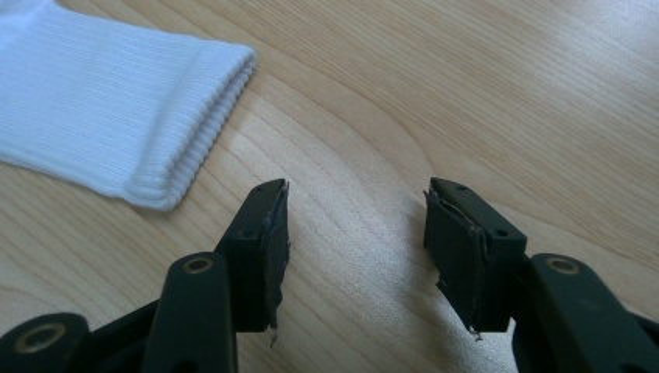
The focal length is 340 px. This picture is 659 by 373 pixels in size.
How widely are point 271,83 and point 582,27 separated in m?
0.134

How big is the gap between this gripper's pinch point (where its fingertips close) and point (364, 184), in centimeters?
1.0

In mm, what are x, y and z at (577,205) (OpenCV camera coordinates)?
(84, 7, 114)

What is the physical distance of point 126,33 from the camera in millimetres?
140

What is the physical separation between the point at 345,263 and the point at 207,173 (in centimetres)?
5.9

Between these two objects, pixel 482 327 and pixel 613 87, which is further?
pixel 613 87

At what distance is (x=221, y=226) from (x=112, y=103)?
66mm

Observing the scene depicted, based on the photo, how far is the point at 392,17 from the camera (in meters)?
0.147

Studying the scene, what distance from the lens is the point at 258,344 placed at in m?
0.101

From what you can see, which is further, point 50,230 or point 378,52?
point 378,52

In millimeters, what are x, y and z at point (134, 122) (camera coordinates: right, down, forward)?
(-72, -24, 125)

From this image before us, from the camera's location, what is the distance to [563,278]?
6.1cm

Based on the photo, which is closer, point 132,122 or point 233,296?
point 233,296

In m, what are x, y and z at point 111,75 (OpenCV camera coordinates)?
(-0.086, -0.044, 0.133)

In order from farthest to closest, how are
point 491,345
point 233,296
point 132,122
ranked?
point 132,122 > point 491,345 > point 233,296

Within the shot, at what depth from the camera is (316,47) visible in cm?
14.2

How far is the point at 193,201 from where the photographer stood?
11.9cm

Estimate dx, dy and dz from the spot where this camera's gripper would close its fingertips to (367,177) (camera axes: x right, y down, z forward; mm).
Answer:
(5, -9, 7)

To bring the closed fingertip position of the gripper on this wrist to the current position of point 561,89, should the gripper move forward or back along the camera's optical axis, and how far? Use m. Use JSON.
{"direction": "forward", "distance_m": 0.019}

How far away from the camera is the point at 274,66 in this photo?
13.9 cm

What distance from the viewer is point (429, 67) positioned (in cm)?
13.7

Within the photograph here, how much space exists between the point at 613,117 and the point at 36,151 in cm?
21.4

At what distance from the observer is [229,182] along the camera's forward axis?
121 mm

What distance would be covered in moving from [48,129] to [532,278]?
161 mm

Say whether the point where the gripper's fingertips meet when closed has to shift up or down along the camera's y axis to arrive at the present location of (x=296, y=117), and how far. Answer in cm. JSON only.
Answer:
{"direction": "up", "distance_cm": 3.3}

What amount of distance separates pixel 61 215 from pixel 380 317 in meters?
0.115

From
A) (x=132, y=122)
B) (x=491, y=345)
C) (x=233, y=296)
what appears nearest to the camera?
(x=233, y=296)
